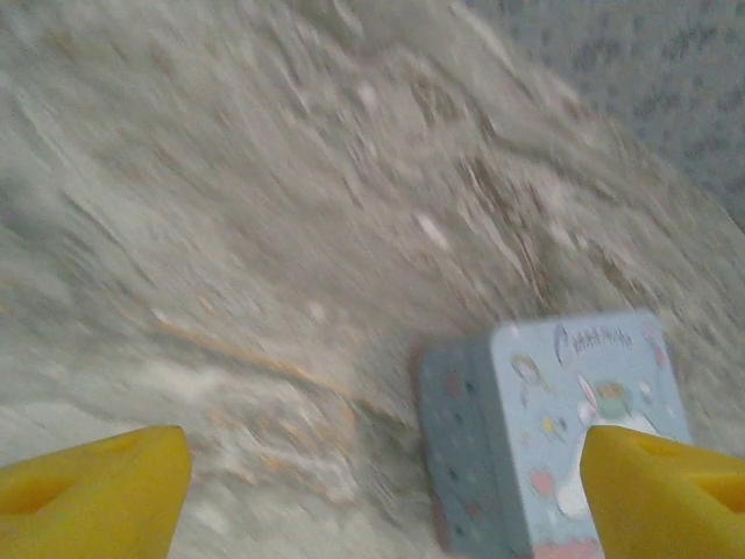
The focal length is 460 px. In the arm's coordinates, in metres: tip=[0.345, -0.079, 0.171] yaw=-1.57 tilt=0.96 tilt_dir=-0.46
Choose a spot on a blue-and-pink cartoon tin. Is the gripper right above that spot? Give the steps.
Blue-and-pink cartoon tin: pixel (559, 425)
Where the gripper would land: (209, 455)
Gap right in the picture: about 0.161 m
Gap up in the picture: about 0.015 m
Picture right, in the arm's axes = (cos(yaw), sin(yaw)) = (cos(-1.57), sin(-1.57)) = (0.001, -1.000)
Picture up, in the arm's axes = (-sin(yaw), cos(yaw)) = (1.000, 0.001)
Move = gap right * picture right + gap up * picture up = 0.161 * (0.001, -1.000) + 0.015 * (1.000, 0.001) = (0.015, -0.161) m
Goal = tip + move = (0.345, -0.079) + (0.015, -0.161) = (0.360, -0.240) m
Distance to move = sqrt(0.015^2 + (-0.161)^2) = 0.162 m
Lined up (within 0.02 m)? 0.162 >= 0.02, so no
